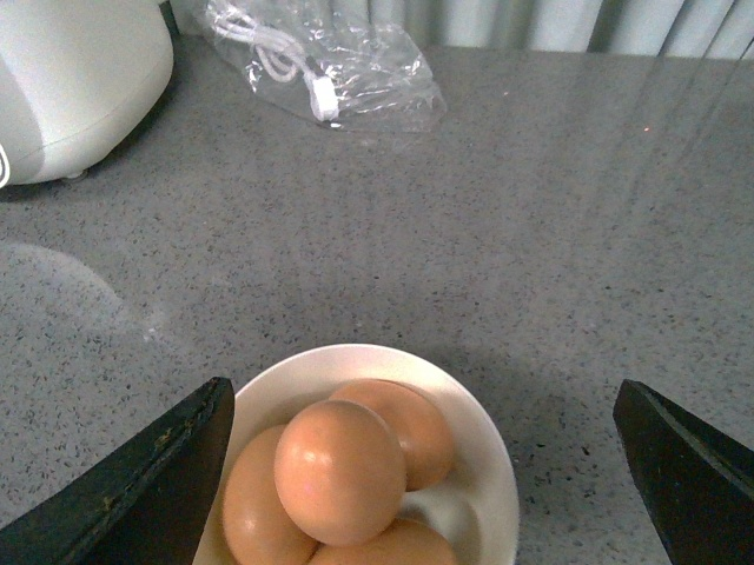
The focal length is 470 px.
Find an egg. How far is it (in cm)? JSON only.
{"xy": [338, 458], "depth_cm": 14.0}
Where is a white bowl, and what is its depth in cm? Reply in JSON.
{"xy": [473, 506], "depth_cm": 18.5}
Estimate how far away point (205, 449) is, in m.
0.09
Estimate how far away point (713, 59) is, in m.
0.46
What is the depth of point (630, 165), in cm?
35.6
